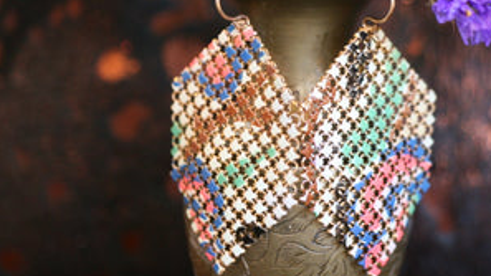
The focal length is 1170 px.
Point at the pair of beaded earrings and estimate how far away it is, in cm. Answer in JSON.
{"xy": [301, 144], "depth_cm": 29.9}
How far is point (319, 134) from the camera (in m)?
0.299
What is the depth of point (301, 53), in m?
0.306
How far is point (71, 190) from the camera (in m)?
0.410
